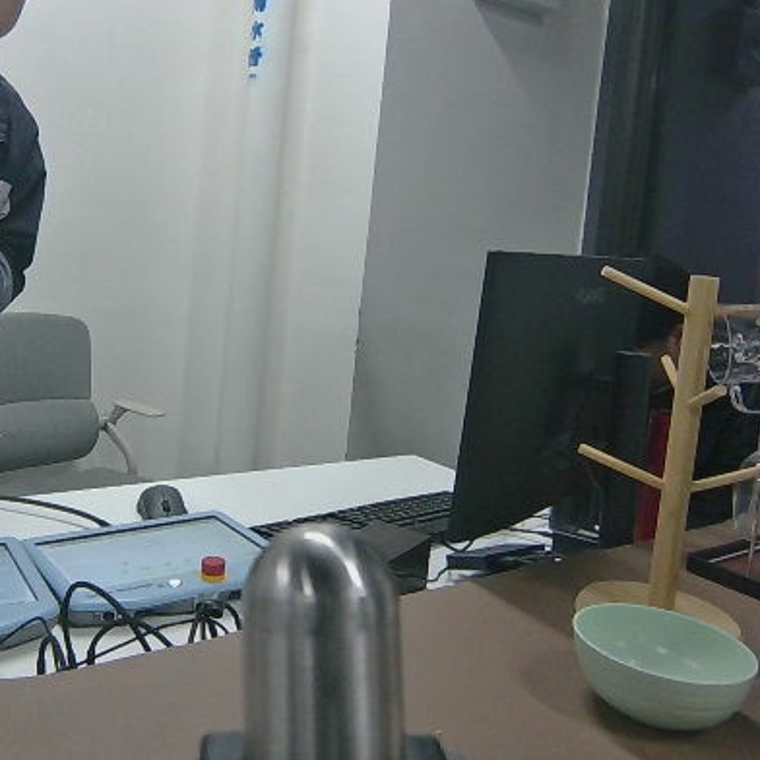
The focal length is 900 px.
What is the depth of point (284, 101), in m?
2.661
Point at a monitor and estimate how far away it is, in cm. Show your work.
Pixel: (557, 384)
Endpoints: (545, 507), (562, 255)
Size in the image = √((562 − 545)² + (507 − 255)²) = 253 px
True size ≈ 31.5 cm
Depth = focal length × true size ÷ size in the image = 900 × 31.5 ÷ 253 = 112.1 cm
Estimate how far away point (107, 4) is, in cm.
265.9
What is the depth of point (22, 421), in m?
2.496
